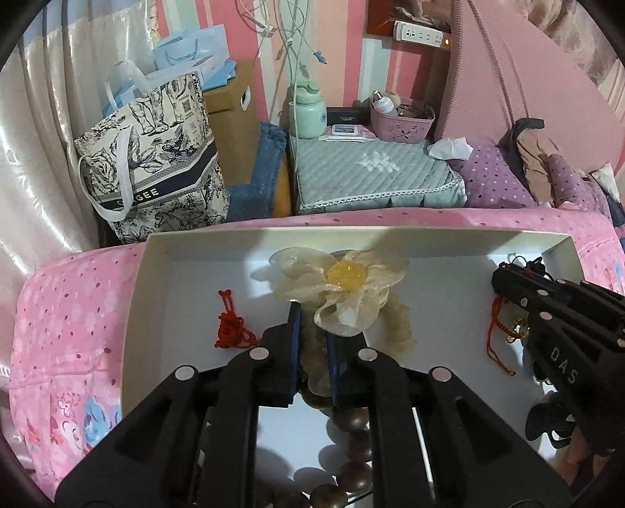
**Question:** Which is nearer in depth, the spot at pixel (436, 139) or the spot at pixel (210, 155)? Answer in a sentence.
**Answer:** From the camera's viewpoint, the closer of the spot at pixel (436, 139) and the spot at pixel (210, 155) is the spot at pixel (210, 155).

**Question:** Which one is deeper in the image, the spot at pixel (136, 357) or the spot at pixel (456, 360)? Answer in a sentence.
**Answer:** Checking the spot at pixel (456, 360) against the spot at pixel (136, 357), the farther from the camera turns out to be the spot at pixel (456, 360).

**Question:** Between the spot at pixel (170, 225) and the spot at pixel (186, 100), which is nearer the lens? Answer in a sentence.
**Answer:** Of the spot at pixel (186, 100) and the spot at pixel (170, 225), the camera is closer to the spot at pixel (186, 100).

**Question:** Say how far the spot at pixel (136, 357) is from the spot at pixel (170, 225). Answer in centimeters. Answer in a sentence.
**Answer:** A straight line from the spot at pixel (136, 357) to the spot at pixel (170, 225) would be 38.8 cm long.

